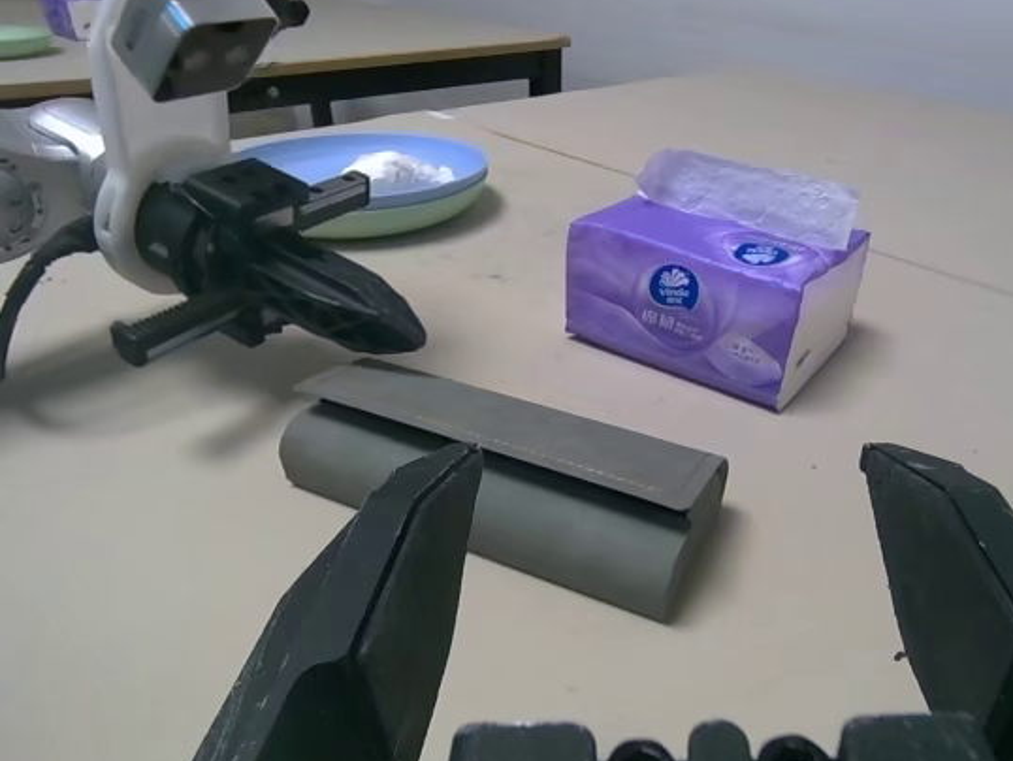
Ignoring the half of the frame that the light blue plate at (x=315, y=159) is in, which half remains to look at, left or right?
right
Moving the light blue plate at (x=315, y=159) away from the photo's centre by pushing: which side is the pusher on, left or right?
right
